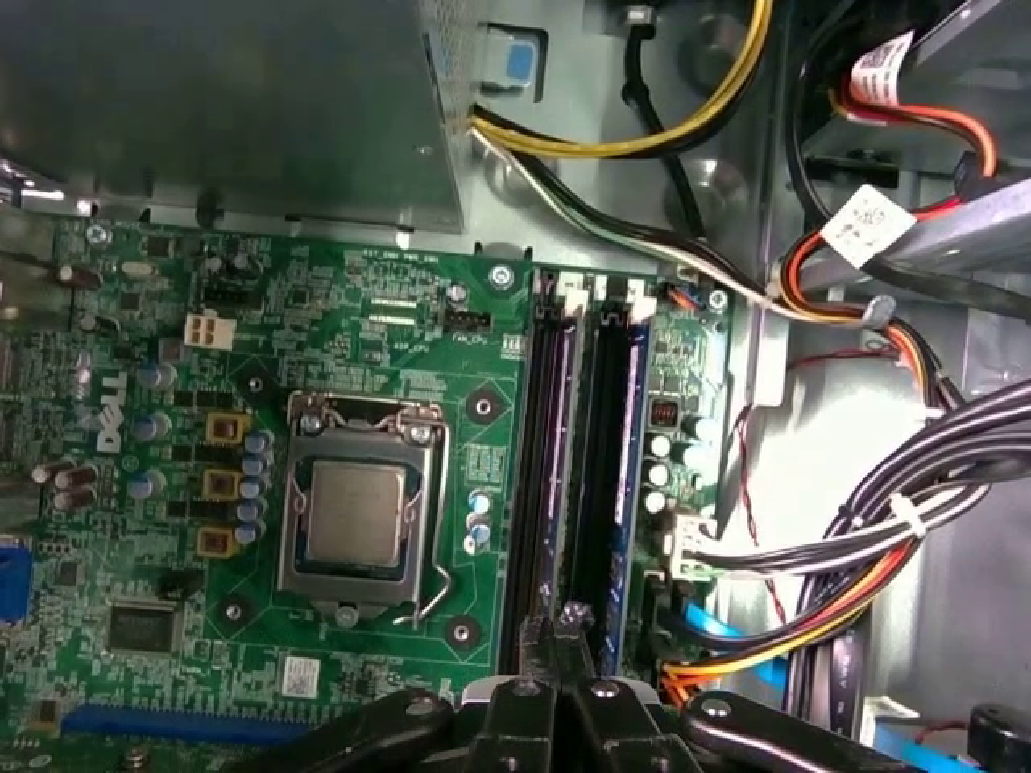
<question>Does the part of the motherboard at (306, 467) lie within pixel columns 0 to width / 2?</question>
<answer>Yes.</answer>
<question>Moving the motherboard at (306, 467) the greatest distance sideways to touch a side border, which border, left or right, would it touch?</question>
<answer>Right.</answer>
